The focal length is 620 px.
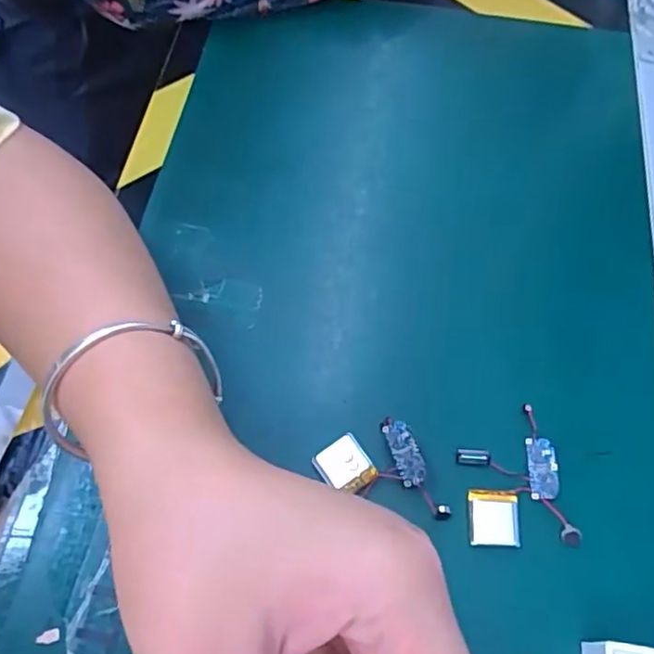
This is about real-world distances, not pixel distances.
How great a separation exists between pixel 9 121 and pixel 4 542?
0.620ft

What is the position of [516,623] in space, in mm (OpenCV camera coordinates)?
(78, 123, 257)

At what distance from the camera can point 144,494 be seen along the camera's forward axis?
16.6cm

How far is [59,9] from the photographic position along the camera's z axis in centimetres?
52.1

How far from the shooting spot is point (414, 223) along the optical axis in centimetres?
36.1

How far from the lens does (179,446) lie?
177mm

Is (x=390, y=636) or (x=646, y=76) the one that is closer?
(x=390, y=636)

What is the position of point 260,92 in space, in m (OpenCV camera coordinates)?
(-0.043, -0.152, 0.399)

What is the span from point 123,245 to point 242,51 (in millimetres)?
215

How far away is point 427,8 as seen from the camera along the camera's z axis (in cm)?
43.6

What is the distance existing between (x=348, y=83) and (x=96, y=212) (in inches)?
8.19

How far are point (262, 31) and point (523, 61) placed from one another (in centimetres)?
18.0

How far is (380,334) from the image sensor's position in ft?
1.046

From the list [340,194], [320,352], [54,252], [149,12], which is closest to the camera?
[54,252]

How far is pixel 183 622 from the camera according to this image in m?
0.142

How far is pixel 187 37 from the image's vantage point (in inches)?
16.86

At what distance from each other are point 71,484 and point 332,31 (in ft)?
1.103

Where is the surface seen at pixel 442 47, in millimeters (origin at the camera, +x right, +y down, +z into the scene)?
(78, -190, 419)

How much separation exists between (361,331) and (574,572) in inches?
5.73

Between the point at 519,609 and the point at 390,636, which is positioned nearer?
the point at 390,636

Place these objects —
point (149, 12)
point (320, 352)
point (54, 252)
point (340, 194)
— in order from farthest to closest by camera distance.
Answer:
point (149, 12), point (340, 194), point (320, 352), point (54, 252)

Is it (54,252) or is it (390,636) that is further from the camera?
(54,252)

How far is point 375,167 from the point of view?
369mm
